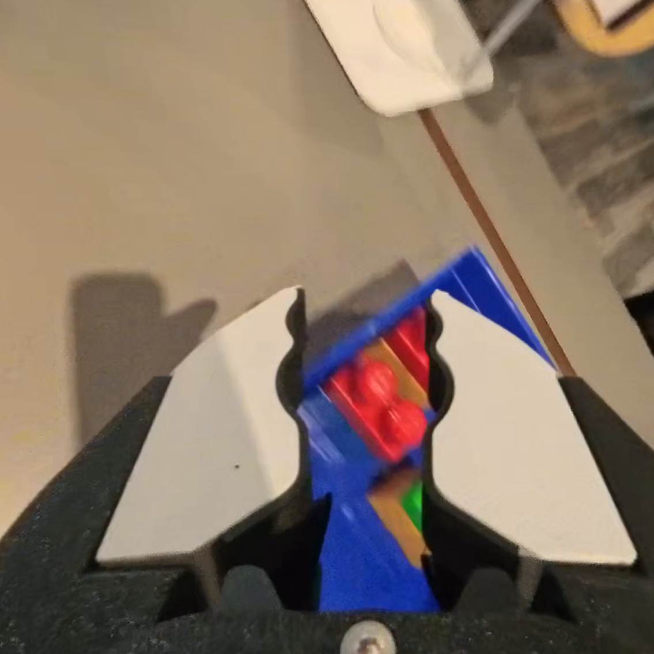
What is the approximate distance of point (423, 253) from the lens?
0.427 m

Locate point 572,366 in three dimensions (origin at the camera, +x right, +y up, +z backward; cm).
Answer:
(27.1, -4.1, -48.2)

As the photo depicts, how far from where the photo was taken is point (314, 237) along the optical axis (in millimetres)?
378

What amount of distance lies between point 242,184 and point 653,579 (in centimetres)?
35.3

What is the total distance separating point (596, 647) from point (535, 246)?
52.3 centimetres

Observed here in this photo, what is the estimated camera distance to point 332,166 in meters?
0.405

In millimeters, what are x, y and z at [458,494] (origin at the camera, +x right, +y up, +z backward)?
(20, -25, -67)

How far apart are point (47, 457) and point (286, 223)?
219 mm

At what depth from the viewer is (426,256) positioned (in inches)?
16.87

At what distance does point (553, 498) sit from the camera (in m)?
0.065

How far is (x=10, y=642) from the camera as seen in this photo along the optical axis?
56 millimetres

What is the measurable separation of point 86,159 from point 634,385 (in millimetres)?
593

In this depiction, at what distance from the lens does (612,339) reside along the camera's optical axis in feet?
1.736

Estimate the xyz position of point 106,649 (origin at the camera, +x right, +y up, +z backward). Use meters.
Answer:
(-0.024, -0.036, -0.054)

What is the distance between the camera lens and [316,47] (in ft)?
1.416

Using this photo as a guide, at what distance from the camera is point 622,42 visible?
33.7 cm
